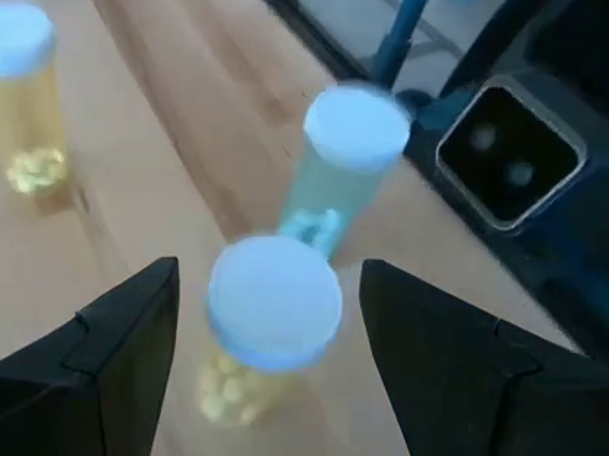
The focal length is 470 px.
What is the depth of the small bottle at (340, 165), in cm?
12.6
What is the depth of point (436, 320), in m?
0.076
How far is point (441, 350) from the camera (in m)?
0.074
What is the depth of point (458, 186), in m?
0.184
